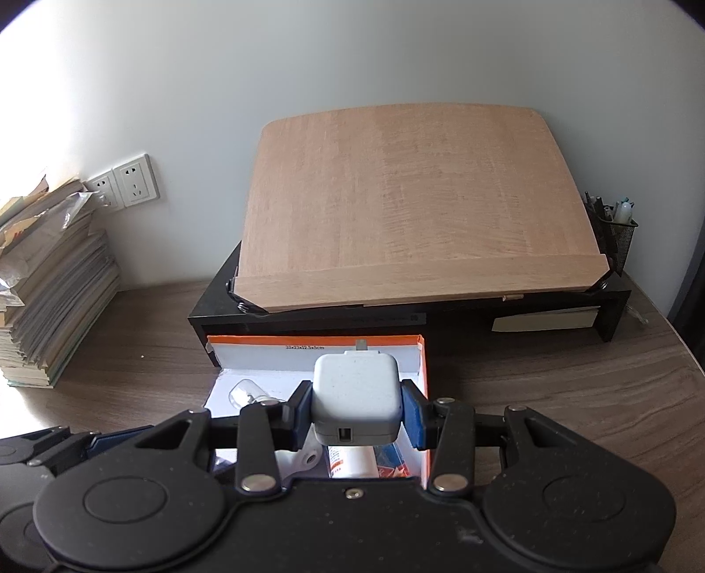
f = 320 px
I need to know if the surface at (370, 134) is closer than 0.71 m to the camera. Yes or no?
Yes
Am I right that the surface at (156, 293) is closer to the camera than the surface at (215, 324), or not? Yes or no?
No
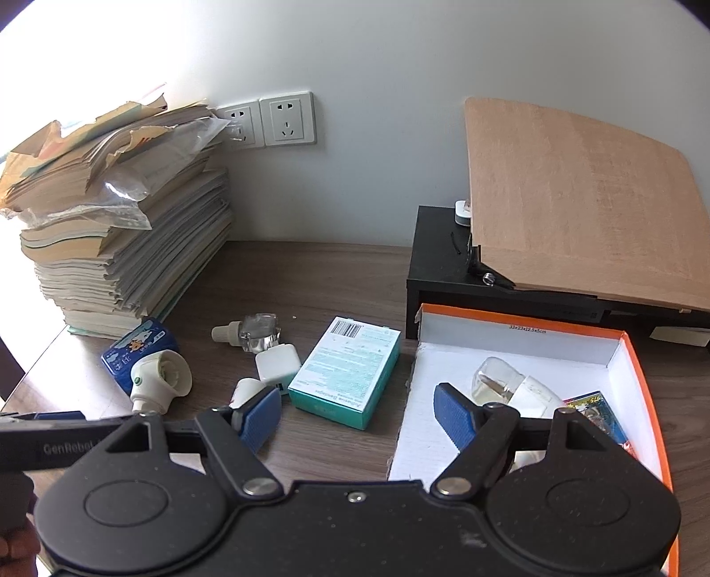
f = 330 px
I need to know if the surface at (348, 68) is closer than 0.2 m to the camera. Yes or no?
No
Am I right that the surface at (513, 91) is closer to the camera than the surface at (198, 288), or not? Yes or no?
Yes
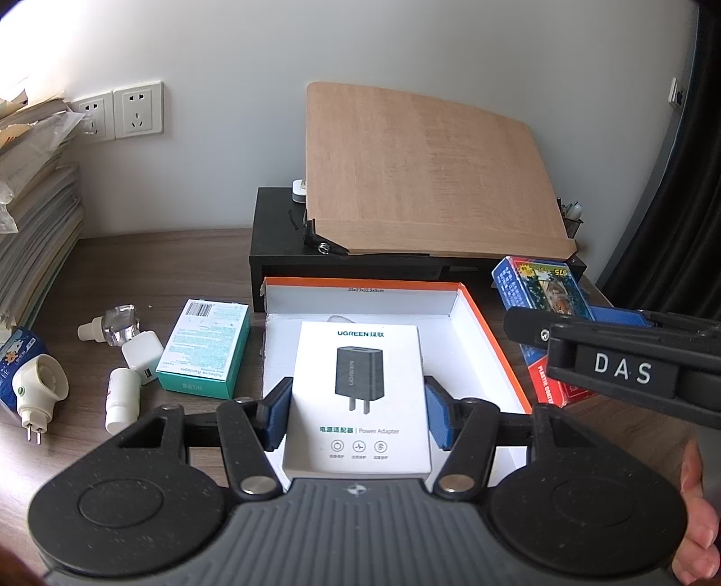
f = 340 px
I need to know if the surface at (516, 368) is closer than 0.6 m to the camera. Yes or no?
Yes
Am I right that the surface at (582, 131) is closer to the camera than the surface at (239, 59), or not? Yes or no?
No
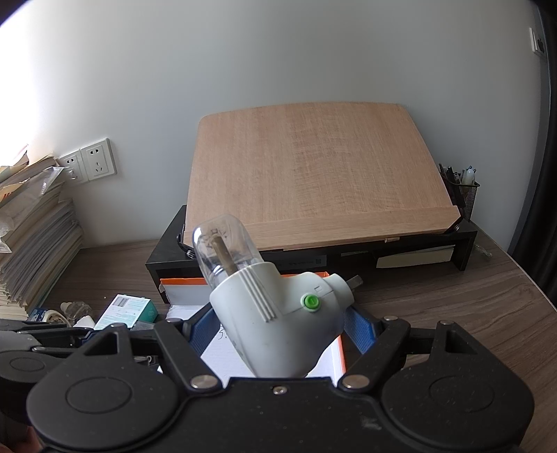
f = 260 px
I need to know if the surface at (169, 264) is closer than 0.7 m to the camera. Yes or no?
Yes
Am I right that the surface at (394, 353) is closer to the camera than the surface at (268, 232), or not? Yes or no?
Yes
